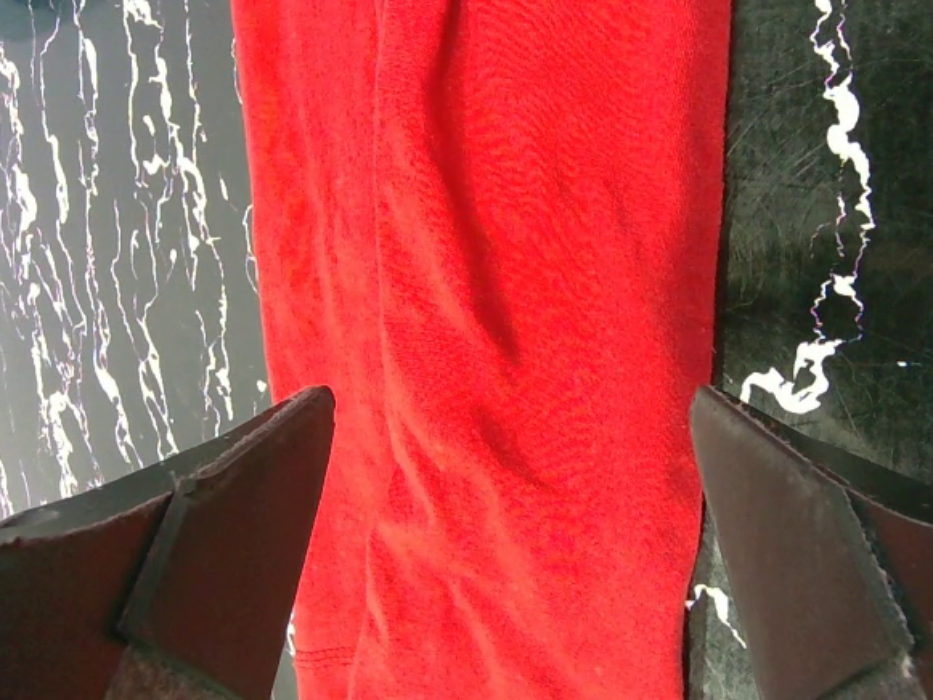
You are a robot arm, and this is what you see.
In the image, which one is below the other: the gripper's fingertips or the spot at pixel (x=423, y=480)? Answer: the spot at pixel (x=423, y=480)
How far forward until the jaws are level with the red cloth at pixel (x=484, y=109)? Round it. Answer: approximately 10 cm
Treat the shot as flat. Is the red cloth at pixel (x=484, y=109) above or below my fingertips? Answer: above
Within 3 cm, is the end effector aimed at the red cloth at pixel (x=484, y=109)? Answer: yes
